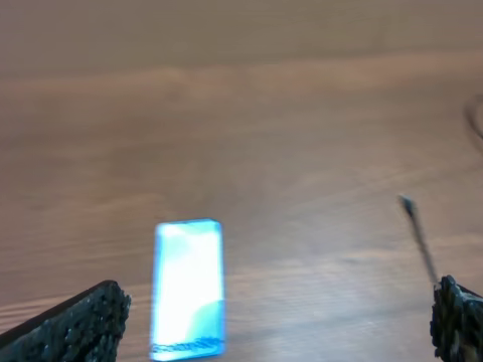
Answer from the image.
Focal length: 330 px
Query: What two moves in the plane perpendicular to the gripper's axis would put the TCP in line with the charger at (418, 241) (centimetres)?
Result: 17.9 centimetres right / 18.9 centimetres down
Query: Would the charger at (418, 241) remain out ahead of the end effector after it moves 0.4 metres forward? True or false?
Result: false
